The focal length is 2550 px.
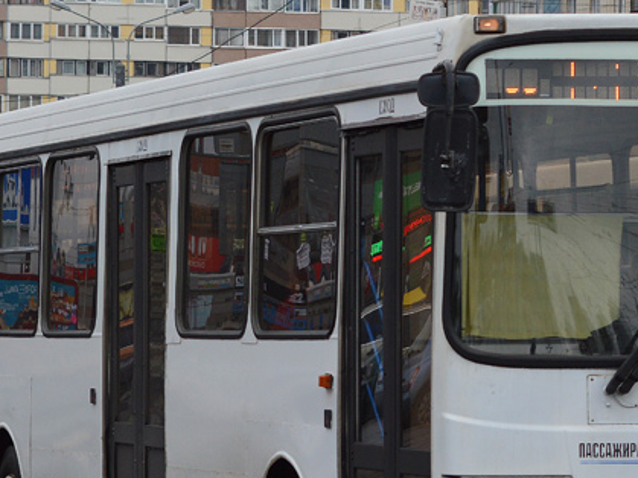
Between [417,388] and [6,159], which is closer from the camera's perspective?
[417,388]

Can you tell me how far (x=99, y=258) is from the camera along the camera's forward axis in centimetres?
1273

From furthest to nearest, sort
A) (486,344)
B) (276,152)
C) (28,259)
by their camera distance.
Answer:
(28,259) → (276,152) → (486,344)

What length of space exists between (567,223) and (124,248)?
388 cm

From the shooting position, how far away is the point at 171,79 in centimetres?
1202

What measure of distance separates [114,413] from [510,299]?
155 inches

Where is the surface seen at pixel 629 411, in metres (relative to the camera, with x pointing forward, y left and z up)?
(8.98, -1.10, -0.61)

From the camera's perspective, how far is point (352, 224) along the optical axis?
10019 mm

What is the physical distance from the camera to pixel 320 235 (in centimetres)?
1032

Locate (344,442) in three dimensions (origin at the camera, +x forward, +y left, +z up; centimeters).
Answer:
(993, -10, -79)

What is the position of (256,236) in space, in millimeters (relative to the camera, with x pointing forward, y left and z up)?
(10911, 266, 10)

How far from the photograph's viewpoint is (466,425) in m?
8.94

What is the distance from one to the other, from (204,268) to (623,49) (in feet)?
9.33

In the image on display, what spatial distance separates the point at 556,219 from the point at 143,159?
11.9 ft

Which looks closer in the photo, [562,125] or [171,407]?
[562,125]

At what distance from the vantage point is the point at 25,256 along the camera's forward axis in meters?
14.0

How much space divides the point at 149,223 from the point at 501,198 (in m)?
3.41

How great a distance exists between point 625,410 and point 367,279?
132 centimetres

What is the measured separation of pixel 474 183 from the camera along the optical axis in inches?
354

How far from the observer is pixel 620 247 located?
9.03 m

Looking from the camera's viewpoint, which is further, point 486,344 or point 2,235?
point 2,235

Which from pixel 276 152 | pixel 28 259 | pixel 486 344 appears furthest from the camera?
pixel 28 259

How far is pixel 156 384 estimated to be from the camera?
12.0 meters
